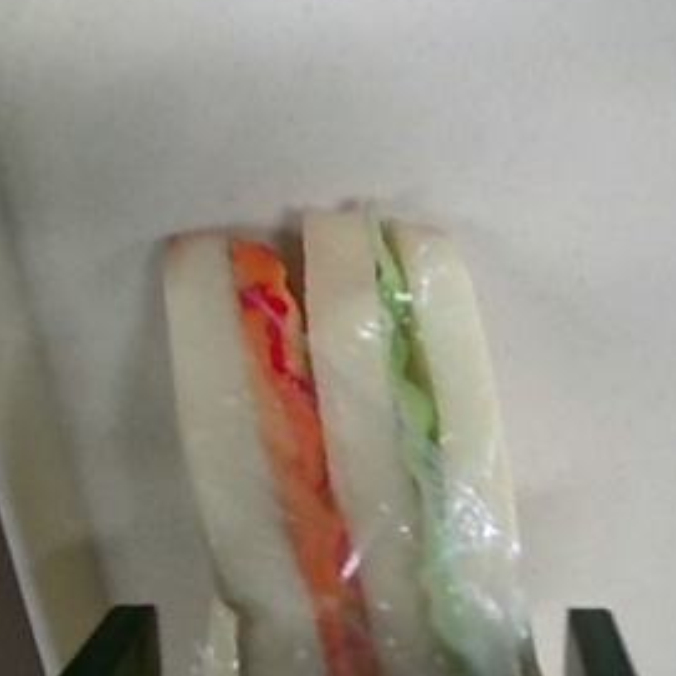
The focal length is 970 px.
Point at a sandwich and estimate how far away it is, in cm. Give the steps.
Position in the image: (341, 431)
Opposite edges: (219, 590), (518, 544)
Apparent size = √((518 − 219)² + (590 − 544)²) = 303 px
Physical size ≈ 4.6 cm
Distance = focal length × physical size / apparent size = 970 × 4.6 / 303 = 14.7 cm
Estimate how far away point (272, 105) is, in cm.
16.6
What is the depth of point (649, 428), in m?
0.202
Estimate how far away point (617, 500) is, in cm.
20.6
